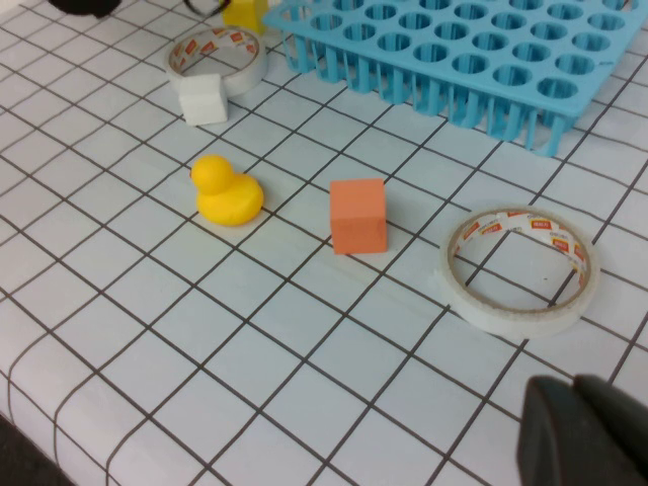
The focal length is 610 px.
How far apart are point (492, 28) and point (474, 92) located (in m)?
0.062

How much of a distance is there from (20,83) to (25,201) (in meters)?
0.173

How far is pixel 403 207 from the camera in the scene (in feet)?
1.436

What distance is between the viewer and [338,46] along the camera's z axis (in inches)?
19.78

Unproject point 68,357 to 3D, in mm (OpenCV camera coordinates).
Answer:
(-152, 67, 379)

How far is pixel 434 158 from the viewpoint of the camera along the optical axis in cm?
46.6

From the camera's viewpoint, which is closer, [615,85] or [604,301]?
[604,301]

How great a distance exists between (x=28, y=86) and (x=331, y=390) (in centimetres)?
43.2

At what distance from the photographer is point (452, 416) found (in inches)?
13.13

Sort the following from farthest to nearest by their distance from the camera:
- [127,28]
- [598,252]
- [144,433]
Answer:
[127,28] > [598,252] > [144,433]

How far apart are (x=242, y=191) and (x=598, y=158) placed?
0.260 metres

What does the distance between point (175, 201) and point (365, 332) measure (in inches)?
7.30

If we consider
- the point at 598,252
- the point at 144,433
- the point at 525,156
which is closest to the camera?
the point at 144,433

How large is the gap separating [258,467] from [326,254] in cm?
14.9

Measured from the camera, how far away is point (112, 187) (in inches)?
18.90

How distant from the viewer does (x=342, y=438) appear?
1.087ft

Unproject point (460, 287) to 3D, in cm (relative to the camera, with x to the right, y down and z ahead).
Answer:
(8.7, 2.3, 36.6)

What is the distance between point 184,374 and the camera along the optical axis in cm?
36.4

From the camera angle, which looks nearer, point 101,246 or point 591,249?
point 591,249

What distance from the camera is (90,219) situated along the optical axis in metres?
0.458

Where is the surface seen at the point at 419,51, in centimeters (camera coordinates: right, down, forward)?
(8.3, -15.8, 49.0)

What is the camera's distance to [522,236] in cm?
40.8
